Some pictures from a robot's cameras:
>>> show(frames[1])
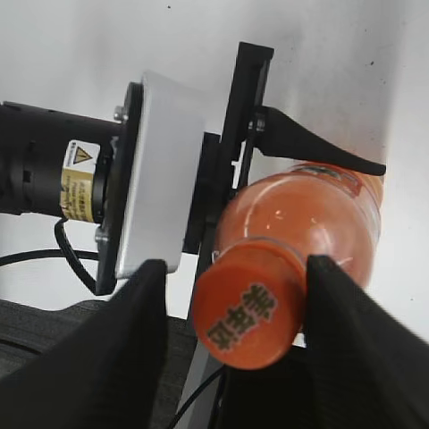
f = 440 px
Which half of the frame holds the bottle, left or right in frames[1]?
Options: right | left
right
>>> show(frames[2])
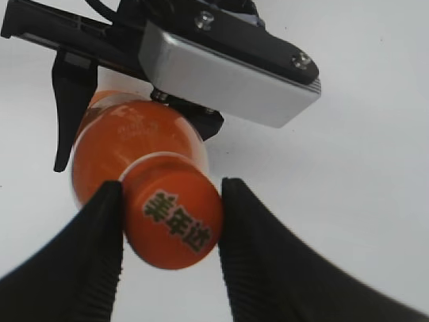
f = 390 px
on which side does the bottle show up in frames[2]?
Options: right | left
left
